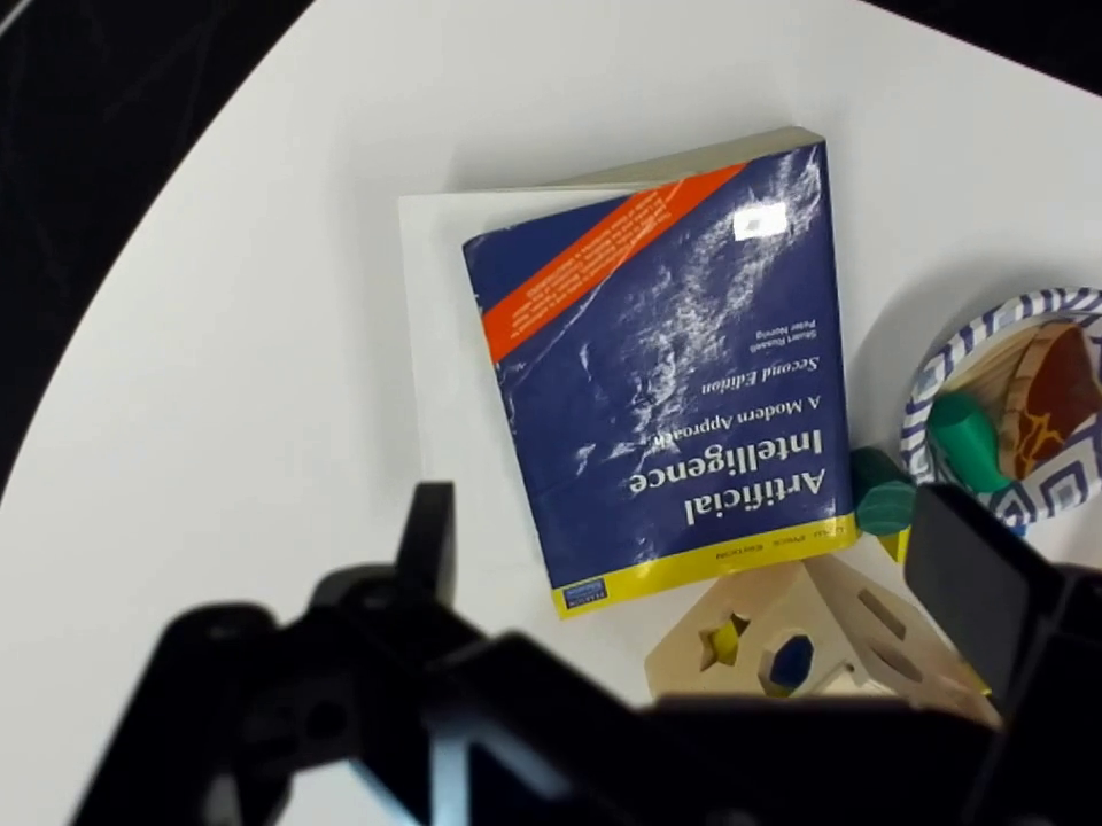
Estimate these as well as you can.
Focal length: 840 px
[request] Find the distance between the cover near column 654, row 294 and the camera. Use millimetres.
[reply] Its depth is about 423 millimetres.
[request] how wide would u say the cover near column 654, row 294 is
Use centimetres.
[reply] roughly 18.2 centimetres
